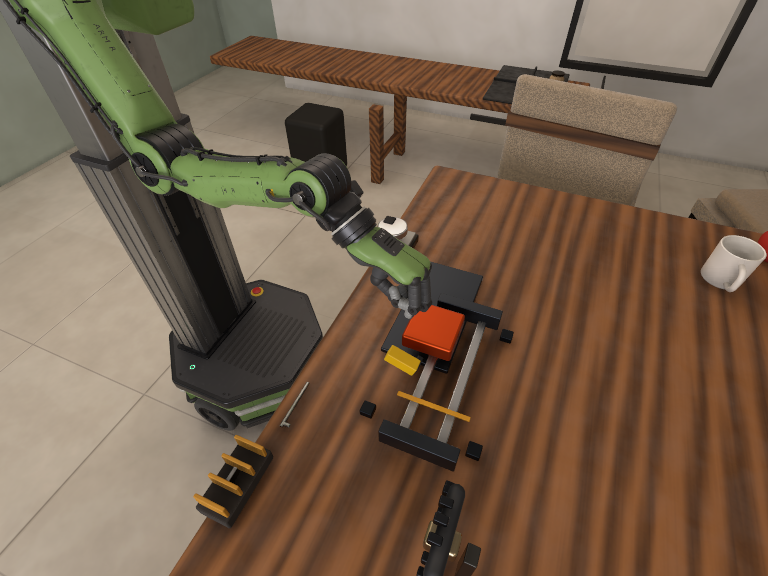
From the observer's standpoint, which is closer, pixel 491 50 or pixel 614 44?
pixel 614 44

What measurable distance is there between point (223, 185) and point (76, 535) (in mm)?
1324

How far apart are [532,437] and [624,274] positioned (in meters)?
0.468

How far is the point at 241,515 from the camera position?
610 mm

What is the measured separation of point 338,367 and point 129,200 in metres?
0.652

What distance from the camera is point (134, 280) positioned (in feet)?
6.686

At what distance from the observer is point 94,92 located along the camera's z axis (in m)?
0.609

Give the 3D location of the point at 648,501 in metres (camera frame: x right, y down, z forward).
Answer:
(0.381, 0.307, 0.619)

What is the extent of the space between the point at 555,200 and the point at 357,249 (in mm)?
773

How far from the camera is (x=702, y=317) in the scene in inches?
33.62

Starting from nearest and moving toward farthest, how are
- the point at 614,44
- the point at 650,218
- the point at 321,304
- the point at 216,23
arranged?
the point at 650,218 < the point at 321,304 < the point at 614,44 < the point at 216,23

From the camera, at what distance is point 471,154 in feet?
9.265

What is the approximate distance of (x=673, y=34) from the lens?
7.273 feet

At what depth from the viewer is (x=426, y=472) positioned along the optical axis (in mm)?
649

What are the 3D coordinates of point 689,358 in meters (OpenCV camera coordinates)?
(0.560, 0.129, 0.787)

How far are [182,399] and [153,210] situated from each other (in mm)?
831

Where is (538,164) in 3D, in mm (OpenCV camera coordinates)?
(510, -407, 1419)

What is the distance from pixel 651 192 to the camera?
251.1cm

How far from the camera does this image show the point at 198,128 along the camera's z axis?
3102 mm

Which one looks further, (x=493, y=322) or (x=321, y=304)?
(x=321, y=304)

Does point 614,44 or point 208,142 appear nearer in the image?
point 614,44

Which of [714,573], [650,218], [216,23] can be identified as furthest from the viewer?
[216,23]

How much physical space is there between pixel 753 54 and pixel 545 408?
9.071 ft
